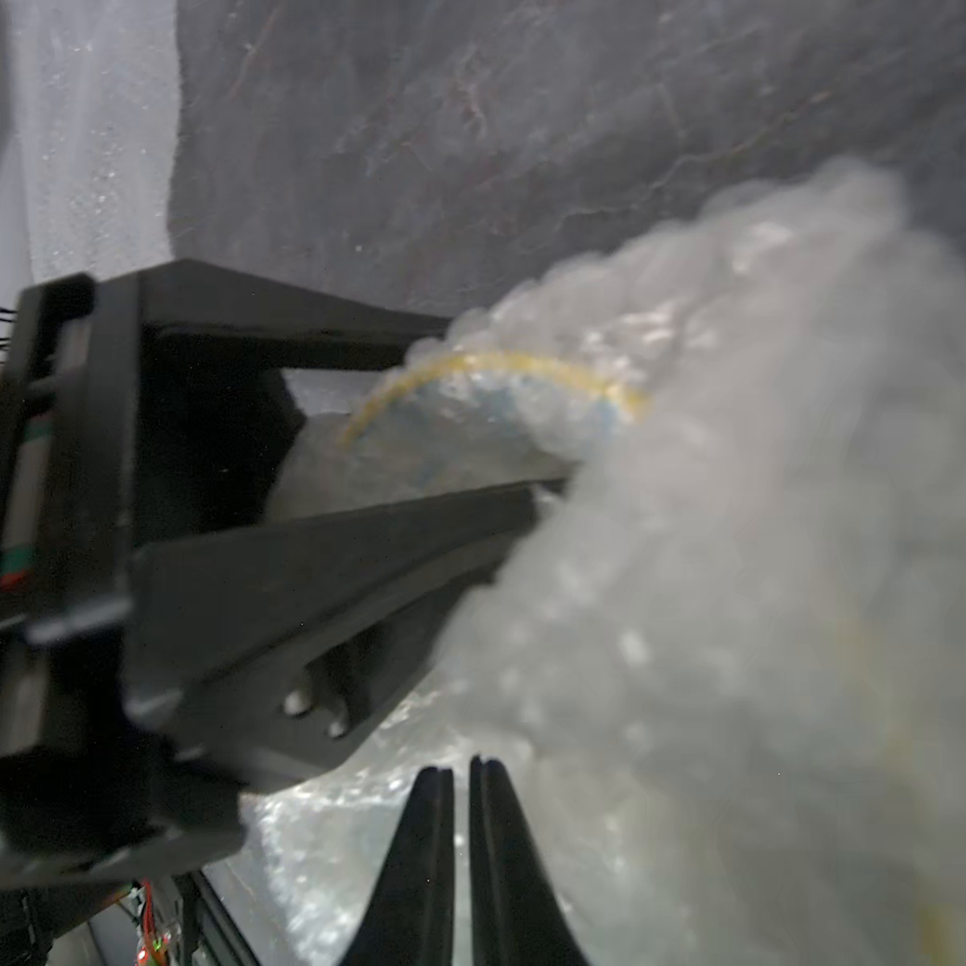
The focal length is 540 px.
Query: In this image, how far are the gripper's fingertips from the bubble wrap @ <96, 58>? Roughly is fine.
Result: 16 inches away.
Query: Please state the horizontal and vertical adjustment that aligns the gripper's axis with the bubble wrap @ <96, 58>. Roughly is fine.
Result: You'd move 8 inches left and 6 inches up.
